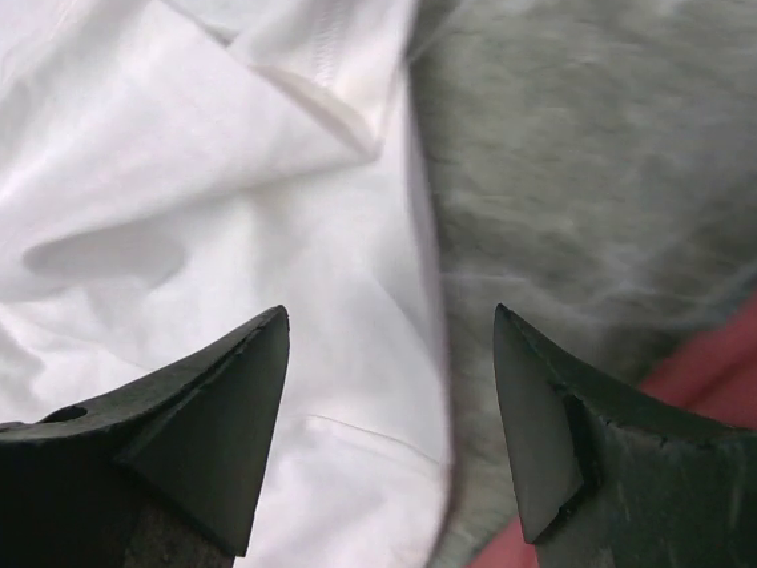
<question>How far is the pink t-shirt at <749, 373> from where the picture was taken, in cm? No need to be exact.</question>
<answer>14 cm</answer>
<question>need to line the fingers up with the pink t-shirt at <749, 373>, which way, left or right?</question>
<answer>right</answer>
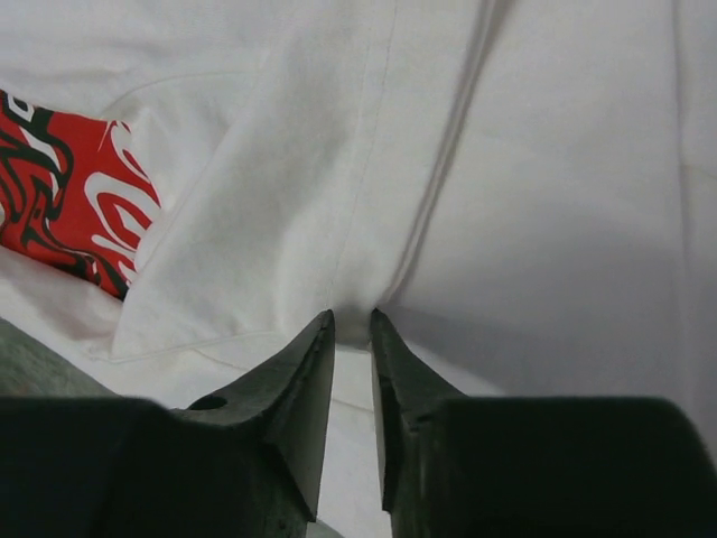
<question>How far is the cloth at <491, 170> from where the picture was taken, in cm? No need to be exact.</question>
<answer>11 cm</answer>
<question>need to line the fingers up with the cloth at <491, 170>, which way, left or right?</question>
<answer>right</answer>
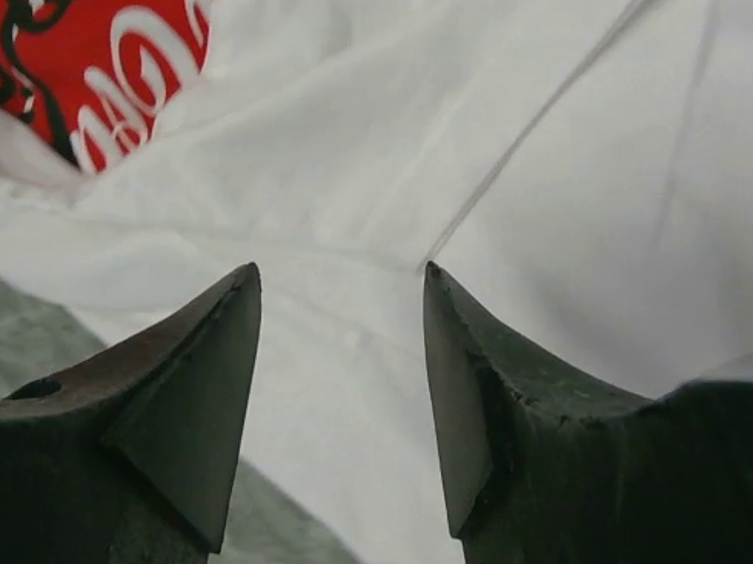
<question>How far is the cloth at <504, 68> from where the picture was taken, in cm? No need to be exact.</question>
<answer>22 cm</answer>
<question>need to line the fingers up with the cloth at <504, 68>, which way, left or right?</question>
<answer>right</answer>
